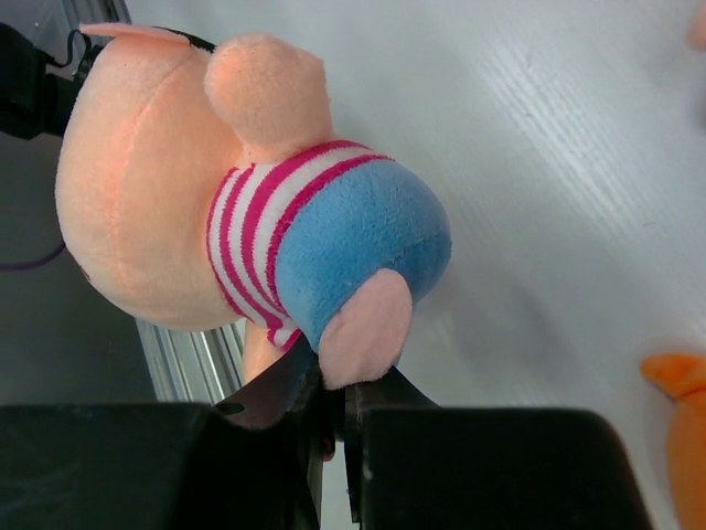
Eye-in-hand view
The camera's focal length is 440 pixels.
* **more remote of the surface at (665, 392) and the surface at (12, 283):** surface at (12, 283)
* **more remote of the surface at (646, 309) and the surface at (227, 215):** surface at (646, 309)
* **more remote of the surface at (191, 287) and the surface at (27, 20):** surface at (27, 20)
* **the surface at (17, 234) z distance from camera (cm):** 63.5
